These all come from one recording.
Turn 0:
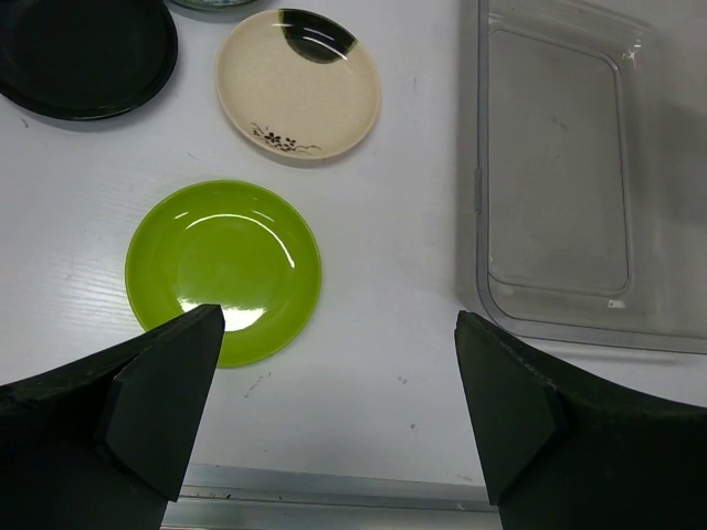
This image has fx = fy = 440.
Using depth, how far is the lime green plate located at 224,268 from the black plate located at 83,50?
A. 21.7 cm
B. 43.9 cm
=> A.
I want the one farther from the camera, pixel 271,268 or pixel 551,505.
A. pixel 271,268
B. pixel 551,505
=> A.
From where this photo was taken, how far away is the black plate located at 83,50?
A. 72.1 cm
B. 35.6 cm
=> B.
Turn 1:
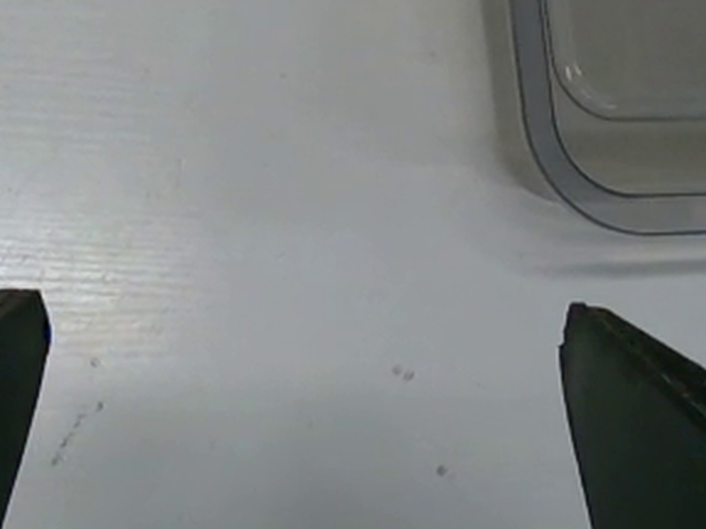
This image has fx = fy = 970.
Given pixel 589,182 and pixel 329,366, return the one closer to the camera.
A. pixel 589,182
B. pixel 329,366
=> A.
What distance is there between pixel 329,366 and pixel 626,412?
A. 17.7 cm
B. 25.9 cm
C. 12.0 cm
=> B.
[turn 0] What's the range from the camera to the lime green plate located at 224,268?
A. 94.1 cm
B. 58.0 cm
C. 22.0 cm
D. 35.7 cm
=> D.
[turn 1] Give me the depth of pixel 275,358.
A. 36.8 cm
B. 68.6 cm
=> A.
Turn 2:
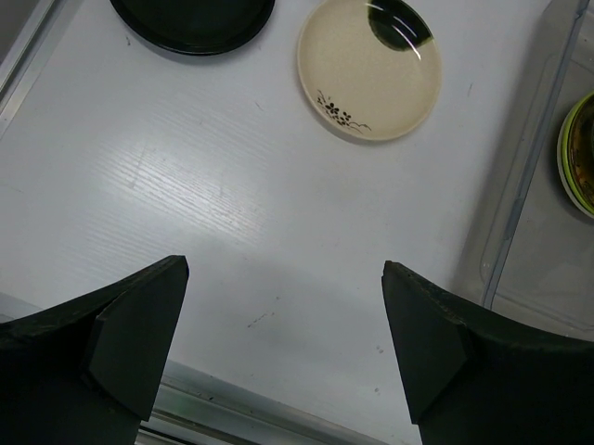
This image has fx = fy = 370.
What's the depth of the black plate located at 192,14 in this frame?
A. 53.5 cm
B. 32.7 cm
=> B.
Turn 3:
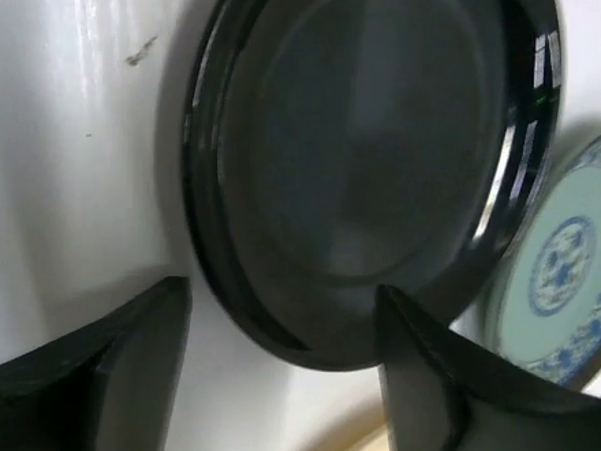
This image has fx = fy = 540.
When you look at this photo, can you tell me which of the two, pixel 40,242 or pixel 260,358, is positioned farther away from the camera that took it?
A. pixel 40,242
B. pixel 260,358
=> B.
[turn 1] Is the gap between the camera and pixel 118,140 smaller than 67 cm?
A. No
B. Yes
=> B.
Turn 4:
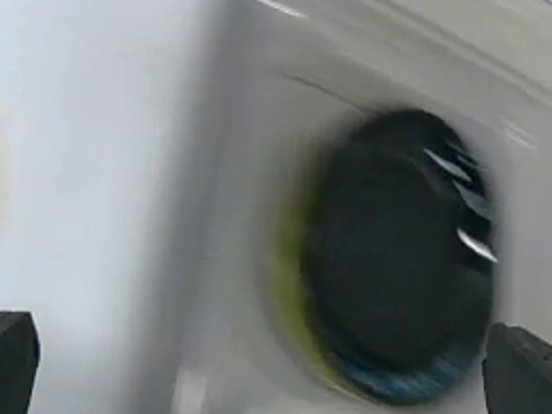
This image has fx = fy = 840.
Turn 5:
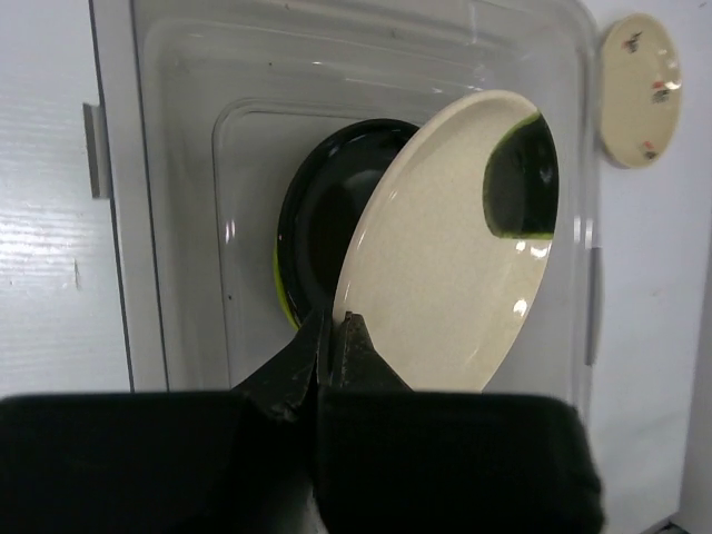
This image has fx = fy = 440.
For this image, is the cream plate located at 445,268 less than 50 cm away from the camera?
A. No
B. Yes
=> B.
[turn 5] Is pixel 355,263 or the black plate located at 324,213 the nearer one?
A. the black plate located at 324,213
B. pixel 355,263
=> B.
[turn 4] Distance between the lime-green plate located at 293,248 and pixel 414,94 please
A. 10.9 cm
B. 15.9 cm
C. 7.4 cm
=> B.
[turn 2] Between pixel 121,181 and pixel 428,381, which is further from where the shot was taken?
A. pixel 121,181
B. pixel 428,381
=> A.
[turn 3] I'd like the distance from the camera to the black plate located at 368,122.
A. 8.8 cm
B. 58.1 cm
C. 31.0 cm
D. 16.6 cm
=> D.
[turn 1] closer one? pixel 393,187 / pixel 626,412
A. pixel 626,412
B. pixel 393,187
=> A.
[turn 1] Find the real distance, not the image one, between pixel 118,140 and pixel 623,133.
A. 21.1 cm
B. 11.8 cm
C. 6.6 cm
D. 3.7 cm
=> A.
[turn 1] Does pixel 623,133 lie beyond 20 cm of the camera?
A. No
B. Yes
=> B.
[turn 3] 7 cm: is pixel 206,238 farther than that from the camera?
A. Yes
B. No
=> A.
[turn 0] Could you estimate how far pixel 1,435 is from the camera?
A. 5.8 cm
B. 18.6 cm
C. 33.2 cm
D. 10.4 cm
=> A.
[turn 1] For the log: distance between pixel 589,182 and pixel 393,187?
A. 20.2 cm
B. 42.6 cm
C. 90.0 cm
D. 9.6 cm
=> D.
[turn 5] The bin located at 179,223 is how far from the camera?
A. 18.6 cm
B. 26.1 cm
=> B.
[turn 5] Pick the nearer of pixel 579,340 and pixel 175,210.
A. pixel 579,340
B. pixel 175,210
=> B.
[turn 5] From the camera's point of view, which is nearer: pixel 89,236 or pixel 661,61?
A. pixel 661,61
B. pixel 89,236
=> B.
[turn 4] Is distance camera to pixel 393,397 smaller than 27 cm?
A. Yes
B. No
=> B.
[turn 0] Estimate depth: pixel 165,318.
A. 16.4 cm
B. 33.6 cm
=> B.
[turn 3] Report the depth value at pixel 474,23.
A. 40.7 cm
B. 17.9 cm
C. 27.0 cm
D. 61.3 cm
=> B.
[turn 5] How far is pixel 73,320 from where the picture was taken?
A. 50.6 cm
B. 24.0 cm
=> B.
